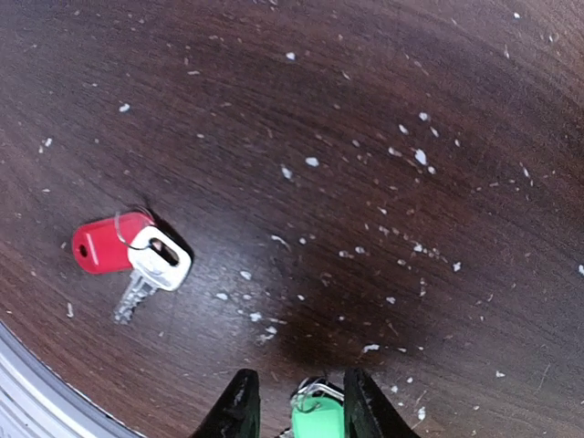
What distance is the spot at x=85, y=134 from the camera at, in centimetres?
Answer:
11.5 cm
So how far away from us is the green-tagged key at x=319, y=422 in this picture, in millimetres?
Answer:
110 mm
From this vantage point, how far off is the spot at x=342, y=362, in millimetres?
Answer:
114 mm
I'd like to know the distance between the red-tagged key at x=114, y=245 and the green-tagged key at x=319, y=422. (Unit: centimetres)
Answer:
11.3 cm
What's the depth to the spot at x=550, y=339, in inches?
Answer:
4.2 in
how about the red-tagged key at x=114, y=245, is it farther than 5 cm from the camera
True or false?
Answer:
true
